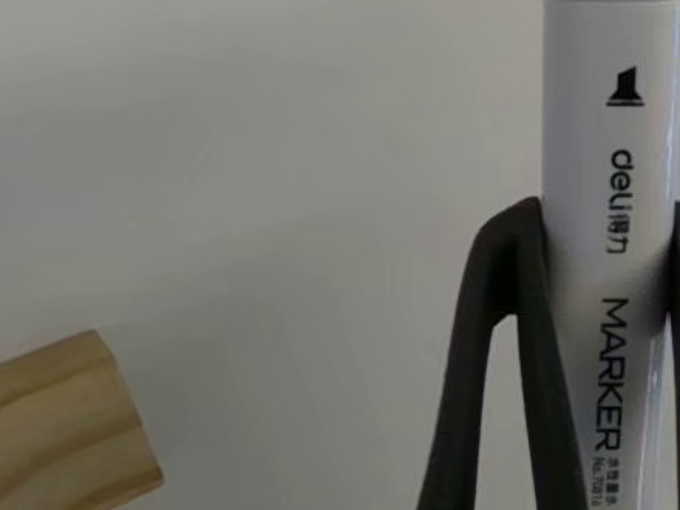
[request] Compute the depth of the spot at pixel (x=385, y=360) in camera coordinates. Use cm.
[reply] approximately 22 cm
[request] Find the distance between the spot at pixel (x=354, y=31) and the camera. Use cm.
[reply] approximately 21 cm
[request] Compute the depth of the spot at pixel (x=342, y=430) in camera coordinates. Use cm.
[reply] approximately 22 cm
